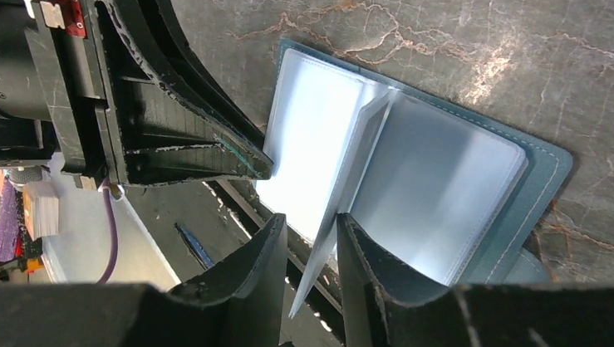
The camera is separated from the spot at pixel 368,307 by 6 cm.
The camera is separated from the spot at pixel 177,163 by 21 cm.
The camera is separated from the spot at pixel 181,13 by 30 cm.
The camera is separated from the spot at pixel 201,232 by 31 cm.
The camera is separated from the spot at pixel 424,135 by 16 cm.
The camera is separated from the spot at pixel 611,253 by 12 cm.
